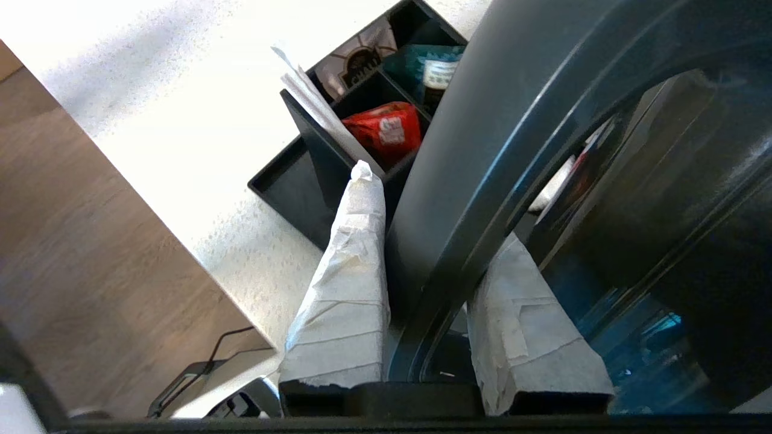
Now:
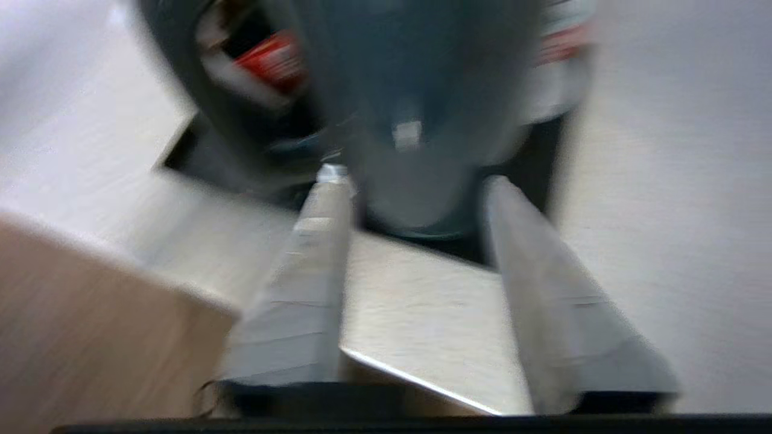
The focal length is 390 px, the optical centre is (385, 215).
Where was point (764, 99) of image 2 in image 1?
out of view
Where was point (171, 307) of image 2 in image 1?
hidden
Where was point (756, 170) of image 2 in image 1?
out of view
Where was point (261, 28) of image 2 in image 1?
[378, 92]
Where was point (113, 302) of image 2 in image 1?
hidden
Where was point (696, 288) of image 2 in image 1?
out of view
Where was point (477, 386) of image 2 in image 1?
out of view
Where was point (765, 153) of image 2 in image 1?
out of view
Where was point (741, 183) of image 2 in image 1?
out of view
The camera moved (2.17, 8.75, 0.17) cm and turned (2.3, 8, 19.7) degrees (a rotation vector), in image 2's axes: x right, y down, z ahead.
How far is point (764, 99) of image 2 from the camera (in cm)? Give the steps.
In image 1: out of view, so can't triangulate
Depth by eye ≈ 33.7 cm
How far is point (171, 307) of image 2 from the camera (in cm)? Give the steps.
In image 1: hidden, so can't triangulate
Depth by eye ≈ 110.0 cm
